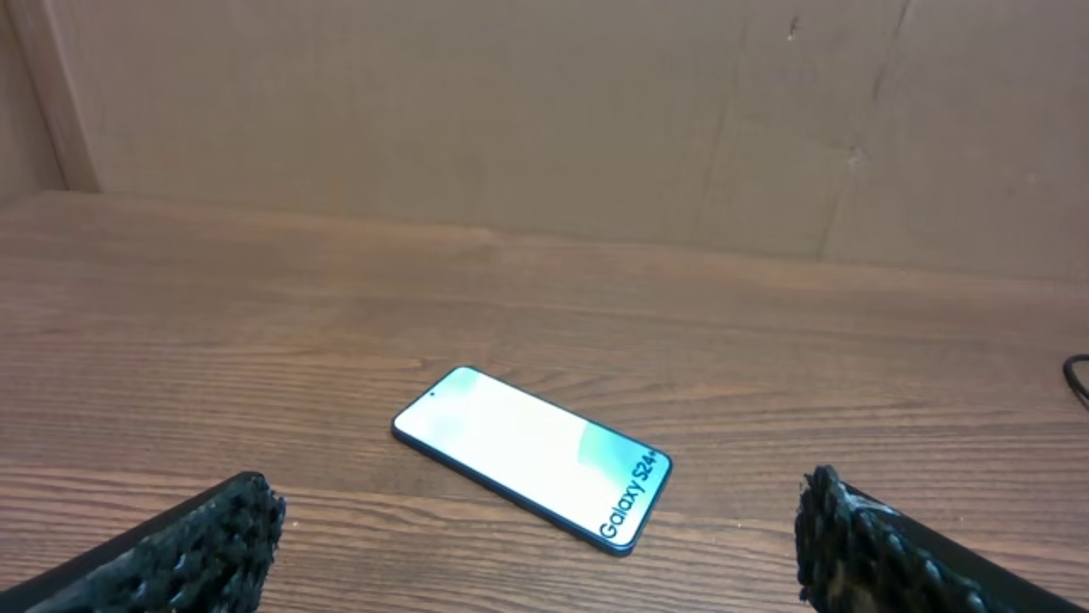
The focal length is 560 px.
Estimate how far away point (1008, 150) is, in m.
0.568
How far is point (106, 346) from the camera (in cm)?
38.5
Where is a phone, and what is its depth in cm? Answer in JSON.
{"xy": [575, 470], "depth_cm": 30.9}
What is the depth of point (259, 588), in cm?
9.2
